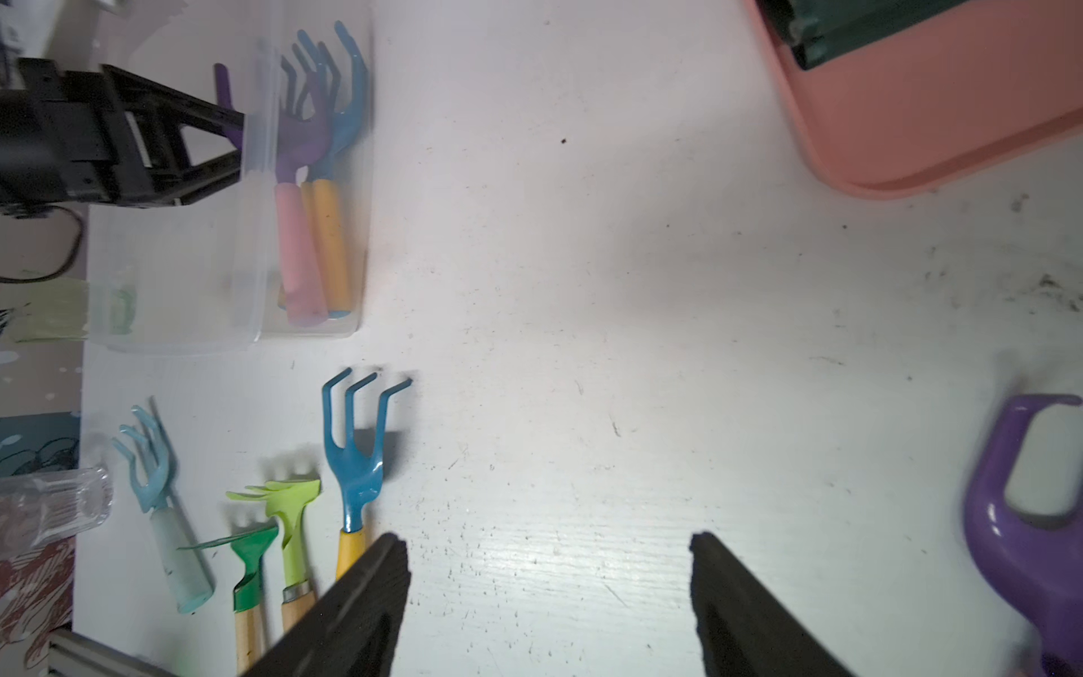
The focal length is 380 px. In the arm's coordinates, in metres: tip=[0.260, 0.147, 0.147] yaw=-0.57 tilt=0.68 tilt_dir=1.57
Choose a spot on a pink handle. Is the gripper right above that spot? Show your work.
Pink handle: at (306, 304)
Where the gripper would land: (637, 451)
Error right in the picture ~ -0.210 m
Error up in the picture ~ 0.084 m
Picture right, in the arm's axes = (cos(yaw), sin(yaw)) = (cos(-0.57), sin(-0.57)) = (0.842, -0.540)
Picture up, in the arm's axes = (-sin(yaw), cos(yaw)) = (0.540, 0.842)
Move = error right * picture right + error up * picture up = -0.210 * (0.842, -0.540) + 0.084 * (0.540, 0.842) = (-0.131, 0.184) m
New position = tip + move = (0.260, 0.147) + (-0.131, 0.184) = (0.129, 0.331) m
Length of the move = sqrt((-0.131)**2 + 0.184**2) = 0.226 m
Lined up (within 0.02 m)? 0.226 >= 0.02, so no
